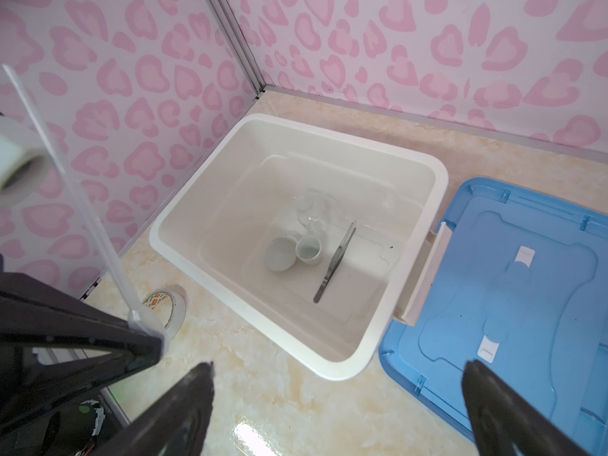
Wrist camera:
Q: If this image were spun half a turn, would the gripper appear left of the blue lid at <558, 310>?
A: no
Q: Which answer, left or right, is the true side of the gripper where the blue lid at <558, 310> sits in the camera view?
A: right
